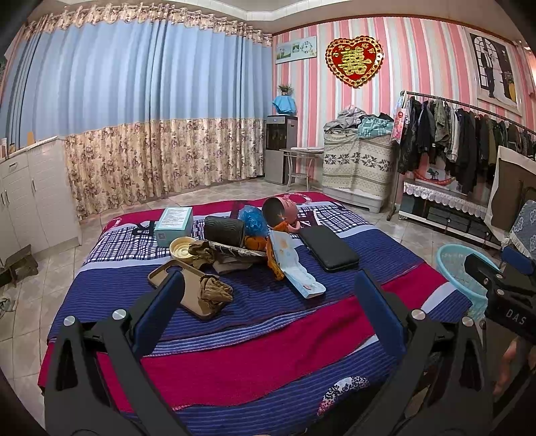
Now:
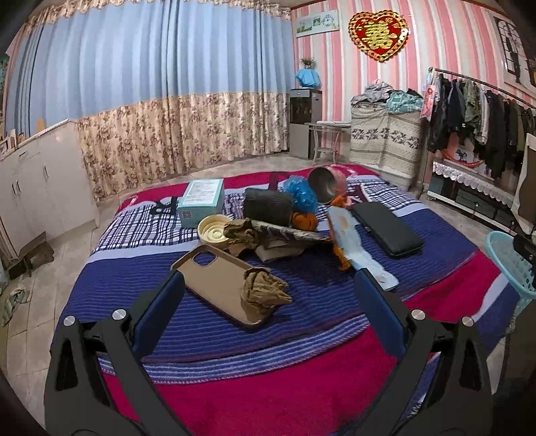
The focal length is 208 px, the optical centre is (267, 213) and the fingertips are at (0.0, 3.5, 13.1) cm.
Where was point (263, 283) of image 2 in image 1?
[211, 285]
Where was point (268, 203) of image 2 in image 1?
[222, 228]
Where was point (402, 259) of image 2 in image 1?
[337, 272]
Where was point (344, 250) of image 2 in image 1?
[280, 265]
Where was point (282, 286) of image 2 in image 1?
[227, 289]
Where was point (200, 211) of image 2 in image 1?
[172, 234]
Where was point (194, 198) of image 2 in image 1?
[167, 222]
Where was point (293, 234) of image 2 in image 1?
[238, 252]
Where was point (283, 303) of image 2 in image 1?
[227, 301]
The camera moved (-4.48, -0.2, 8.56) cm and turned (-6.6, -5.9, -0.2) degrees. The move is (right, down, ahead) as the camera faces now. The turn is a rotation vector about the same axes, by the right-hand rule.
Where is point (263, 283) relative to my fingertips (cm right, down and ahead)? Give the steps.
In image 1: (211, 285)
Lens distortion: too large to triangulate
Depth ≈ 20.0 cm
Right of the camera ≈ -0.5 cm
Down from the camera ≈ 7.0 cm
Offset = (right, down, depth) − fingertips = (-0.5, 7.0, 20.0) − (0.0, 3.5, 13.1) = (-0.5, 3.5, 6.9) cm
Between the fingers? no
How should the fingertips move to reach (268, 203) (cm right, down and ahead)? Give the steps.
In image 1: (222, 228)
Lens distortion: small
With the camera's turn undone = (222, 228) rotated by (6.6, 5.9, 0.2) degrees = (244, 204)
Shift in x = 244 − 268 = -24 px
Pixels from centre = 244 − 267 = -23 px
Depth = (focal length × move right − pixels from centre × move ahead) / shift = (208 × (-4.48) − (-23) × 8.56) / (-24) = (-931.84 − (-196.88)) / (-24) = -734.96 / (-24) = 30.6 cm
Right of the camera = (x − centre x) × depth / focal length = (268 − 267) × 30.6 / 208 = 0.1 cm
Down from the camera = (y − centre y) × depth / focal length = (203 − 213) × 30.6 / 208 = -1.5 cm
Offset = (right, down, depth) − fingertips = (0.1, -1.5, 30.6) − (0.0, 3.5, 13.1) = (0.1, -5.0, 17.5) cm
Between the fingers? no
